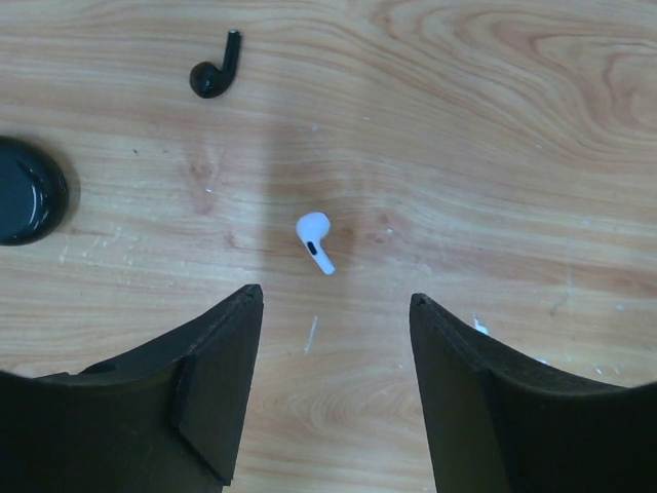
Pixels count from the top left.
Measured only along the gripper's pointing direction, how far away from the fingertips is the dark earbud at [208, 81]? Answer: 3.4 inches
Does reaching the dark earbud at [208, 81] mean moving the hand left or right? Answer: left
